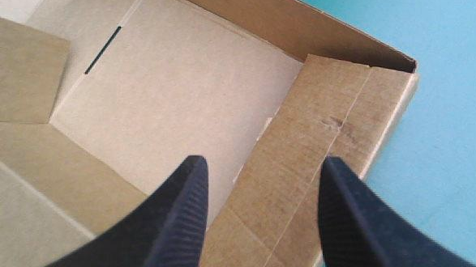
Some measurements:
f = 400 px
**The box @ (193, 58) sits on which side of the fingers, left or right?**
left

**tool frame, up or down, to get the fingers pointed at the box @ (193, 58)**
down

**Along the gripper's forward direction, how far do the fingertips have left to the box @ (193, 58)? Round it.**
approx. 0.26 m

